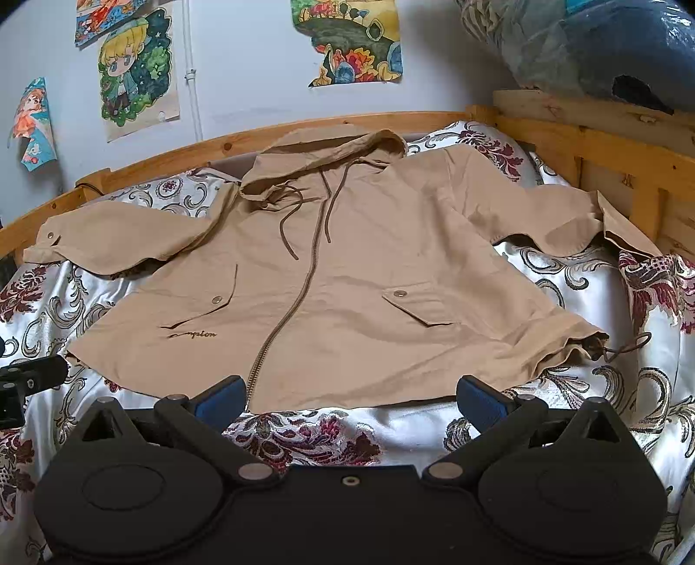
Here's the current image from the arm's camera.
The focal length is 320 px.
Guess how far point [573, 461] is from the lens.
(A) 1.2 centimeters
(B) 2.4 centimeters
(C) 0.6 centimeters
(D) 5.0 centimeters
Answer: (D)
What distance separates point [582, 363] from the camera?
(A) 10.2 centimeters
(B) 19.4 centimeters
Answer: (B)
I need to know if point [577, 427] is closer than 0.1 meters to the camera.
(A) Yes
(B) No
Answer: (A)
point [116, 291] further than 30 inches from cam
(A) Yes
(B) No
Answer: (B)
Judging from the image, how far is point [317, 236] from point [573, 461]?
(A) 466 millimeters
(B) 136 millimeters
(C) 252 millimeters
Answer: (A)
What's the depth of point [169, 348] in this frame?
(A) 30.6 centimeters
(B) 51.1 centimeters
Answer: (A)
